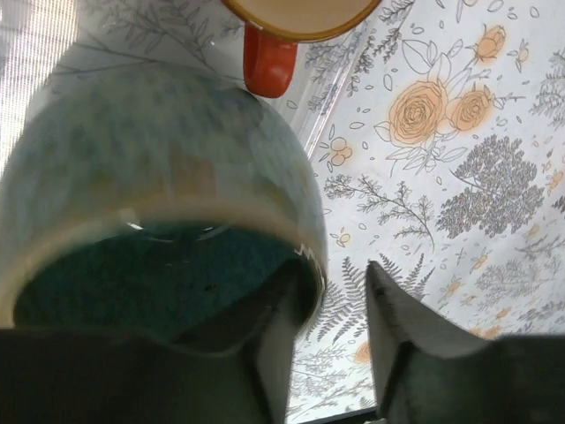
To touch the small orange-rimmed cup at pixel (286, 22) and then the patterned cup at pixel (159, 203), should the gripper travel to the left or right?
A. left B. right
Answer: A.
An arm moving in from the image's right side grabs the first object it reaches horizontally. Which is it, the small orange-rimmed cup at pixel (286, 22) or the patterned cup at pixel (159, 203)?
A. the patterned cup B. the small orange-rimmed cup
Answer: B.
